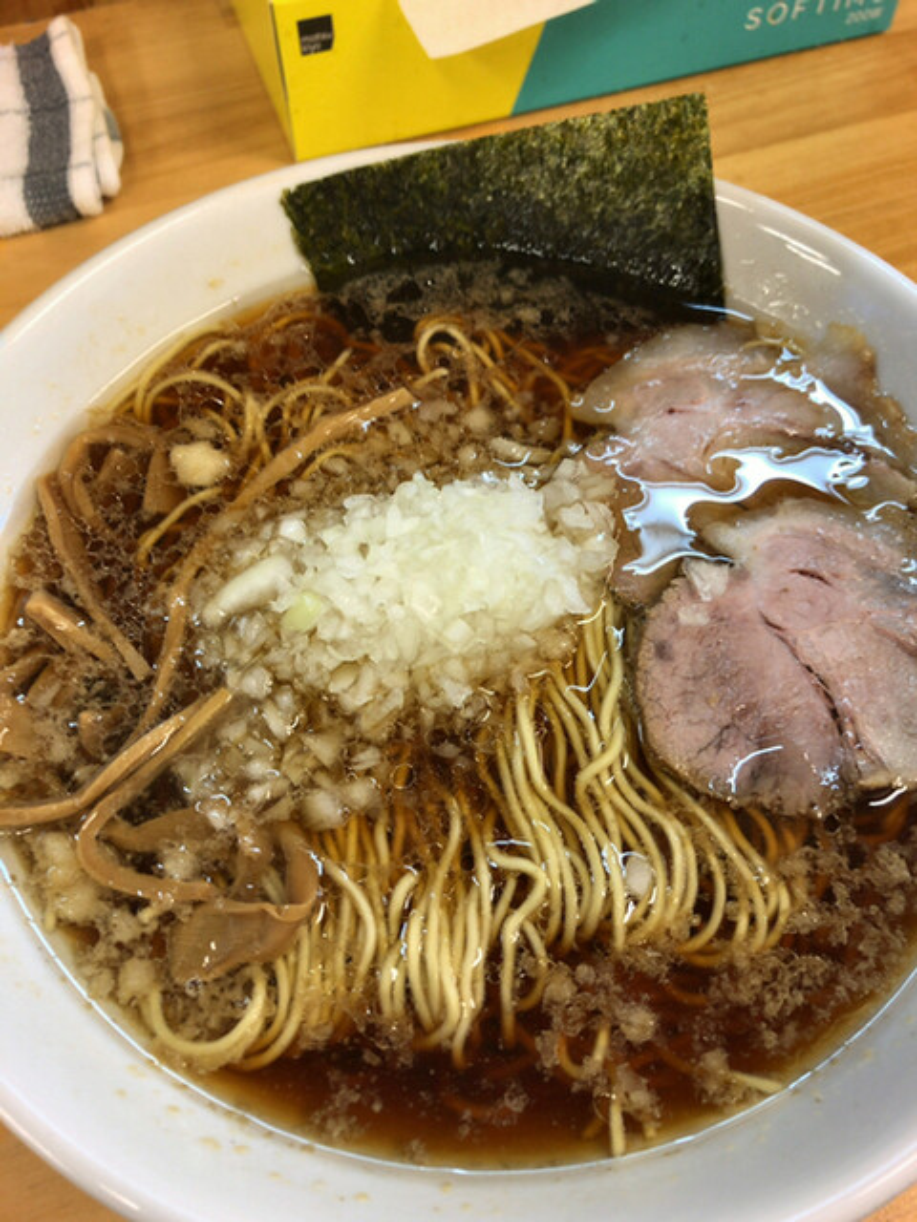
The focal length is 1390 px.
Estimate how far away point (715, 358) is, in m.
0.330
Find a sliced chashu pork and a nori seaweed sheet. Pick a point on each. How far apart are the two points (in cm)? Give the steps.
Sliced chashu pork: at (719, 403), depth ≈ 32.6 cm
Nori seaweed sheet: at (535, 205), depth ≈ 33.4 cm
Difference in the image plane ≈ 6.5 cm
Depth difference = 33.4 − 32.6 = 0.8 cm
Distance = √(difference in the image plane² + depth difference²) = √(6.5² + 0.8²) = 6.5 cm
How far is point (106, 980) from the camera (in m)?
0.278
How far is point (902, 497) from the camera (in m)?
0.315
